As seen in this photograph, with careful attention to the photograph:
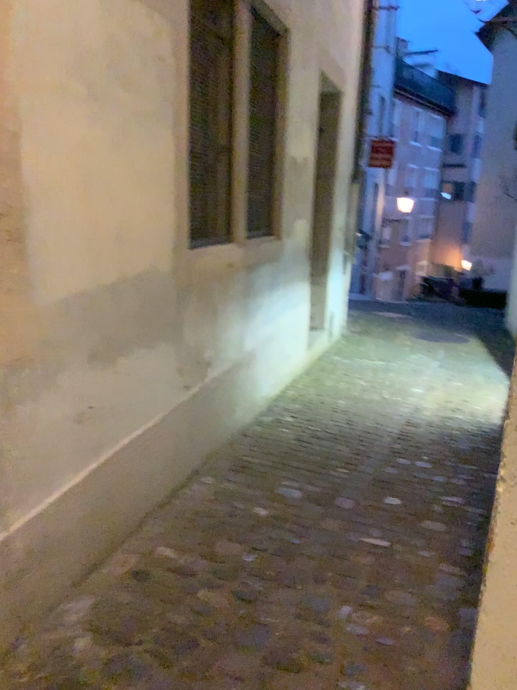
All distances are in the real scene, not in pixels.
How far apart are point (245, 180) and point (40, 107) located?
6.13ft

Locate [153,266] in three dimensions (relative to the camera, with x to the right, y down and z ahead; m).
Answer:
(-0.40, -0.27, 2.19)

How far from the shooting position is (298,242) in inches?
183

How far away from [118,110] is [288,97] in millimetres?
2414

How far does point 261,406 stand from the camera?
3883mm

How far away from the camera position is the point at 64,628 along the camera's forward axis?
64.5 inches

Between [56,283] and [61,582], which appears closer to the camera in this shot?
[56,283]

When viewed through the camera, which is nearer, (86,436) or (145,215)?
(86,436)

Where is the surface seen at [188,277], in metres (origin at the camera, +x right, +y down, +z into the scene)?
(-0.31, -0.27, 2.54)

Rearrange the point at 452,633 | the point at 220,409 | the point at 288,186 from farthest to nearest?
the point at 288,186
the point at 220,409
the point at 452,633

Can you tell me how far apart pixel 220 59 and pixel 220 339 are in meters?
1.40

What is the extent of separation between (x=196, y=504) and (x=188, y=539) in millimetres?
295

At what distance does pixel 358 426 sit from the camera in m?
3.62

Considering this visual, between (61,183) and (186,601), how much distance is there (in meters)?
1.32

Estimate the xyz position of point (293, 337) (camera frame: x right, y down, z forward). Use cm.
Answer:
(30, 0, 474)

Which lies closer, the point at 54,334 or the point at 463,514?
the point at 54,334

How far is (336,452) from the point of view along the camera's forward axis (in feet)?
10.3

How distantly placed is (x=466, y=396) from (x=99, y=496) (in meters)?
3.35

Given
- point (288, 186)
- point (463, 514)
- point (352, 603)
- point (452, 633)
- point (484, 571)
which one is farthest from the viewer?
point (288, 186)

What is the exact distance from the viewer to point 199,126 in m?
2.61

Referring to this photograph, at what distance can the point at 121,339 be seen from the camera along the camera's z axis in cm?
200

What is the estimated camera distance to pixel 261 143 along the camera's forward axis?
3.48 m

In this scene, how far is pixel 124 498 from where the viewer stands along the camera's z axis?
2.11 meters
